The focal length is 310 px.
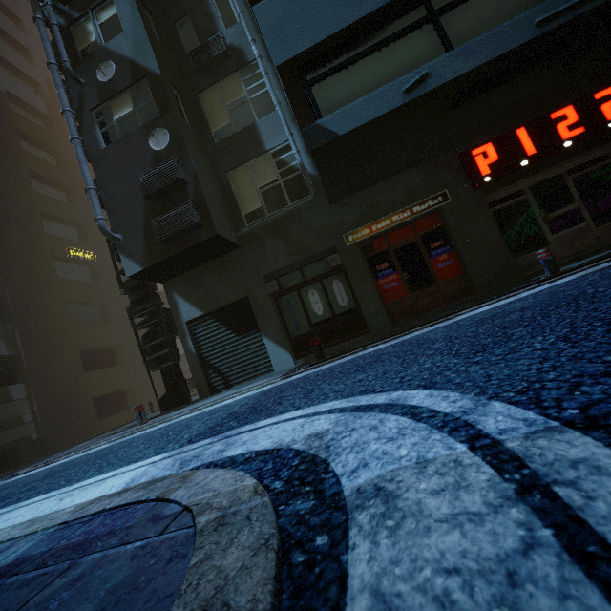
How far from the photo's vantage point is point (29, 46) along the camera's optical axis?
23.7 meters

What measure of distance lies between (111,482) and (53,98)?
109ft

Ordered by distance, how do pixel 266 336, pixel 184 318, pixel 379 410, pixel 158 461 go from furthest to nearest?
pixel 184 318, pixel 266 336, pixel 158 461, pixel 379 410

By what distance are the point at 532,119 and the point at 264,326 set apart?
892 cm

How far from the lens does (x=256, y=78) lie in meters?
9.84

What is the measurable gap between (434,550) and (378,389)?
1707 mm

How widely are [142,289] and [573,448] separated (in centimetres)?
1129

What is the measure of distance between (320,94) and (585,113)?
6638 millimetres

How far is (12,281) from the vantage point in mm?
16000

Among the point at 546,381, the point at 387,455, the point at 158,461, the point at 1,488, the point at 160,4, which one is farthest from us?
the point at 160,4

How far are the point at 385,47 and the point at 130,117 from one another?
24.1 feet

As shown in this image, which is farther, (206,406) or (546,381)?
(206,406)

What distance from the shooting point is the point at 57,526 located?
1.94m

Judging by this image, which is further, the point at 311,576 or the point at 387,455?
the point at 387,455

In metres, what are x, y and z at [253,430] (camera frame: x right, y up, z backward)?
(-0.44, -1.05, -2.58)

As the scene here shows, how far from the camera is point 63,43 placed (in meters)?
9.06

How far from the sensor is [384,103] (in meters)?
5.80

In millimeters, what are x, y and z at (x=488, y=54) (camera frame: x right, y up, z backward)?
(3261, 4470, -5449)

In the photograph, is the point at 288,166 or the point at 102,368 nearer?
the point at 288,166

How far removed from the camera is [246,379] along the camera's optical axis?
30.9 ft

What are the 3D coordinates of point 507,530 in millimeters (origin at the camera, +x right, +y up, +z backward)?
(429, -478, -649)

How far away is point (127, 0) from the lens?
903cm

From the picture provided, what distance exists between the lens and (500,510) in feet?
2.33
